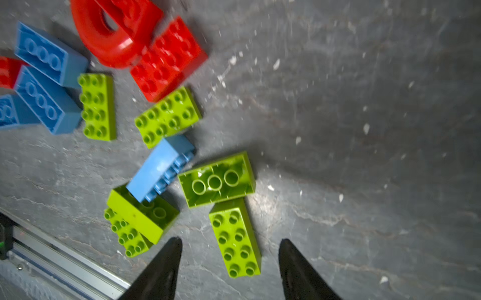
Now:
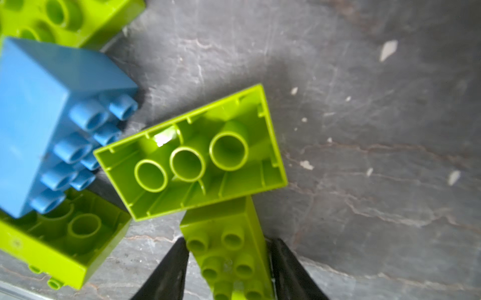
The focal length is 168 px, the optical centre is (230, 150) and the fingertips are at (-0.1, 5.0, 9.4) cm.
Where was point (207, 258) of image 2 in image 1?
[219, 231]
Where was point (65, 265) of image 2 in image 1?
[153, 228]
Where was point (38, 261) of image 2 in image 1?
[141, 226]
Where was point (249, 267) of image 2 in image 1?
[240, 238]
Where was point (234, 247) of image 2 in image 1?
[233, 224]
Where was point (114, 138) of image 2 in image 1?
[181, 170]
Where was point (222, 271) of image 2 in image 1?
[227, 239]
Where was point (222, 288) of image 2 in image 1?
[228, 250]
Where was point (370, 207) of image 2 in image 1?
[305, 212]
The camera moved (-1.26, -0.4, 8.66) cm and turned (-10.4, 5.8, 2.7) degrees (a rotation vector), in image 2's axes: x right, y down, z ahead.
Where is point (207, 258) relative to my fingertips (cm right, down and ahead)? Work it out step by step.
Match in image 1: (219, 231)
Lens distortion: small
With the camera's turn undone = (219, 231) rotated by (10.4, -5.8, -2.7) degrees = (206, 197)
Disparity in y = 197 − 258 = -61 px
Pixels from centre = 197 − 150 = 47 px
Depth = (focal length × move down − pixels from centre × move ahead) / disparity = (168 × (-0.4) − 47 × 8.66) / (-61) = (-67.2 − 407.02) / (-61) = -474.22 / (-61) = 7.8 cm
Right of the camera ≈ -1.1 cm
Down from the camera ≈ 4.7 cm
From the fingertips = (right, down, depth) − fingertips = (-1.1, 4.7, 7.8) − (-0.1, 5.0, 9.4) = (-1.0, -0.3, -1.6) cm
Between the fingers? maybe
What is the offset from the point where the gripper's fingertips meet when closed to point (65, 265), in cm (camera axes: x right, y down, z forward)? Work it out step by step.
Match in image 1: (153, 228)
Lens distortion: small
With the camera's turn undone = (153, 228) rotated by (10.4, -5.8, -2.7) degrees = (141, 200)
Disparity in x = 141 − 65 = 76 px
Pixels from centre = 141 − 230 = -89 px
Depth = (focal length × move right − pixels from centre × move ahead) / disparity = (168 × (-1.26) − (-89) × 8.66) / 76 = (-211.68 − (-770.74)) / 76 = 559.06 / 76 = 7.4 cm
Right of the camera ≈ -7.3 cm
Down from the camera ≈ 4.8 cm
From the fingertips = (right, down, depth) − fingertips = (-7.3, 4.8, 7.4) − (-0.1, 5.0, 9.4) = (-7.2, -0.2, -2.0) cm
Between the fingers? no
